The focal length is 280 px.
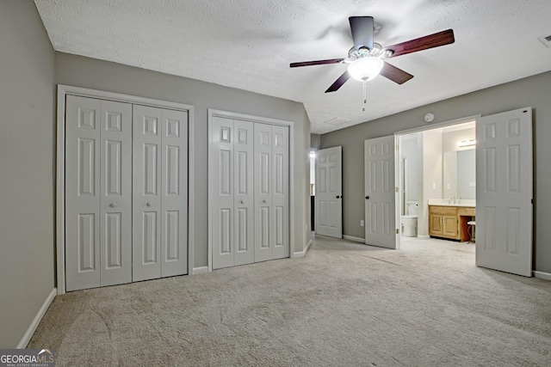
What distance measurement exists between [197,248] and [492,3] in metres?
3.77

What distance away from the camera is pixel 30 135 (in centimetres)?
209

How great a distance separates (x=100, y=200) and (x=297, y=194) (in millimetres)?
2720

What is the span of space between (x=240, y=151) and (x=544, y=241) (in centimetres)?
400

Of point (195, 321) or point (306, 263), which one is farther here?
point (306, 263)

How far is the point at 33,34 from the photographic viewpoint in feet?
6.95

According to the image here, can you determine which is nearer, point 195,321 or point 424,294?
point 195,321

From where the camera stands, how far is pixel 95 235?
118 inches

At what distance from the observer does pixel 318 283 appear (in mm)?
3207

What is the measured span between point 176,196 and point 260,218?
1266 mm

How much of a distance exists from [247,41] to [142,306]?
2.70 m

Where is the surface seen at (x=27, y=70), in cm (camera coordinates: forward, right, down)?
(201, -181, -82)

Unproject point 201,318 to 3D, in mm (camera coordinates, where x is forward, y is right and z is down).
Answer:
(2326, -629, 1142)

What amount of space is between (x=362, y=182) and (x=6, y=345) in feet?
17.8

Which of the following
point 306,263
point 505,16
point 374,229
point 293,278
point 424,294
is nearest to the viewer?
point 505,16

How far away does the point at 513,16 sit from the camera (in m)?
2.27

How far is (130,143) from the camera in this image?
318cm

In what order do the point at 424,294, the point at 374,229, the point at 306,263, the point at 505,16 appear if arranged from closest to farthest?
the point at 505,16 < the point at 424,294 < the point at 306,263 < the point at 374,229

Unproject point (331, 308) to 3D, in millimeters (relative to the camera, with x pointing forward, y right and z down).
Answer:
(2523, 517, 1144)

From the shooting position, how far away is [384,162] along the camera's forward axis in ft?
17.2

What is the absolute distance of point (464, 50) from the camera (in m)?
2.81

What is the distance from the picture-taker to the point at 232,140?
388 cm

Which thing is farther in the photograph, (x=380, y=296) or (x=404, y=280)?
(x=404, y=280)
